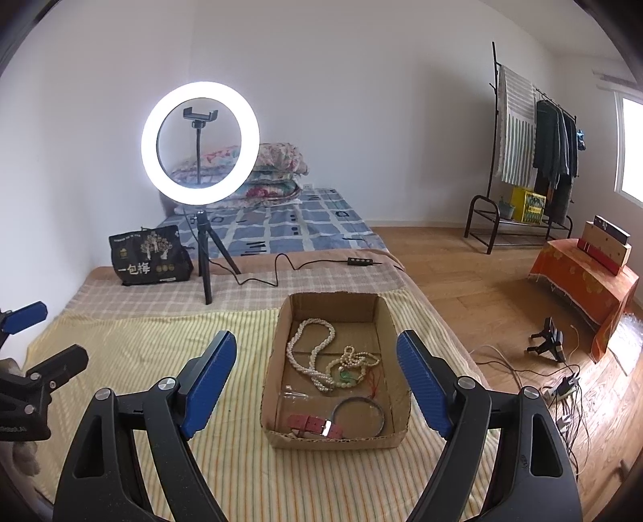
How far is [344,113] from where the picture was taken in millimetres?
1428

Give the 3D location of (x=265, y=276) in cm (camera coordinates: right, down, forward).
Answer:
(-12.4, 2.3, 60.1)

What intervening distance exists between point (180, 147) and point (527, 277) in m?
2.374

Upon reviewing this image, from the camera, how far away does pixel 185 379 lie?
75 millimetres

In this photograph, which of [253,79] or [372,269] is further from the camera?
[253,79]

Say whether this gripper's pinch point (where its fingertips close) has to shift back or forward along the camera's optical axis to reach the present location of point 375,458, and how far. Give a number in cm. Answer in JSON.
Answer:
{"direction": "forward", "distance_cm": 9.6}

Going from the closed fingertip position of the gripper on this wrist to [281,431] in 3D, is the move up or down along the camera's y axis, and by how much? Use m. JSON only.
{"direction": "down", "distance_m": 0.171}

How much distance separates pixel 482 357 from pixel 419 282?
1.750 ft

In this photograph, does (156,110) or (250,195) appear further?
(250,195)

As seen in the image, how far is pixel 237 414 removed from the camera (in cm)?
28.2

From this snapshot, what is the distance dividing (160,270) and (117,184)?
1.703 ft

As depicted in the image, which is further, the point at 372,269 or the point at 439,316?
the point at 372,269

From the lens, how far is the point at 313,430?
21.7cm

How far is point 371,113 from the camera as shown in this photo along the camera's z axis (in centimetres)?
143.4

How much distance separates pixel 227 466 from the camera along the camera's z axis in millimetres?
211

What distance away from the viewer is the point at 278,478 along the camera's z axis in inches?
8.08

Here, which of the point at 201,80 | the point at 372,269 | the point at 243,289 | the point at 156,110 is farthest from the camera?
the point at 201,80

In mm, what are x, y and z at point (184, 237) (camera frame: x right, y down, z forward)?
(-520, -118, 874)

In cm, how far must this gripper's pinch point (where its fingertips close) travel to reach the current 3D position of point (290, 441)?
17.4

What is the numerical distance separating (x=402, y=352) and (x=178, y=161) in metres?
1.582

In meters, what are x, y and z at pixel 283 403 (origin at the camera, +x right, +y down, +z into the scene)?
(-0.045, 0.185, 0.299)

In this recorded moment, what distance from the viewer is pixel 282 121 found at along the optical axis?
4.654 feet

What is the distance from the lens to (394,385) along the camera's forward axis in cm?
29.8

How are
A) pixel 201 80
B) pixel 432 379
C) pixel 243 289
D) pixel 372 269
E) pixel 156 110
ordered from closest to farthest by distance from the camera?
pixel 432 379, pixel 156 110, pixel 243 289, pixel 372 269, pixel 201 80

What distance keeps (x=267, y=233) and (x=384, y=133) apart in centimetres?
121.1

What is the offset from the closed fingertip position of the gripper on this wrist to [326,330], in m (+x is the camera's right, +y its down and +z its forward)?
(0.017, 0.074, 0.295)

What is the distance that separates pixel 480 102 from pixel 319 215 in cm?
177.9
